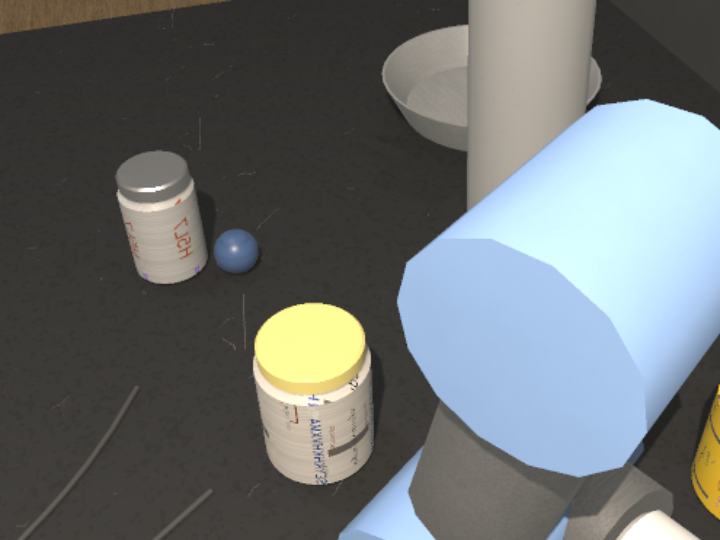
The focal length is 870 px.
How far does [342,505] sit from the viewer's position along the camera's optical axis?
60.3 centimetres

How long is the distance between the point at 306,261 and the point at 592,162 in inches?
21.22

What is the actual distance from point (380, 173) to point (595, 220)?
2.151 feet

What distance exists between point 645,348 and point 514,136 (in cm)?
29.0

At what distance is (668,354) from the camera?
250 mm

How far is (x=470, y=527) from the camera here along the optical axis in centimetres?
37.7

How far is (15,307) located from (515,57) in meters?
0.51

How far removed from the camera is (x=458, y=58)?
1.06m

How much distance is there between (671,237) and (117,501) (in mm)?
472

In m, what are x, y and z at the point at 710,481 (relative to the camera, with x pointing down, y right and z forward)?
(0.137, 0.228, 0.572)

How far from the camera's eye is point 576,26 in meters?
0.48

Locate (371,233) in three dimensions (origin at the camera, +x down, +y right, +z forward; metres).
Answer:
(-0.035, 0.011, 0.828)

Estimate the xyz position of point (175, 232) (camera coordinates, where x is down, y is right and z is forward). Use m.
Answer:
(-0.032, -0.158, 0.743)

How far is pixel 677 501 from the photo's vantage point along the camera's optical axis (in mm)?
596

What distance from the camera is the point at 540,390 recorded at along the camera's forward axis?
272 mm

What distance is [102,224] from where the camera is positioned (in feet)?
2.80

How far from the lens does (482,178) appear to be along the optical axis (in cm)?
54.7
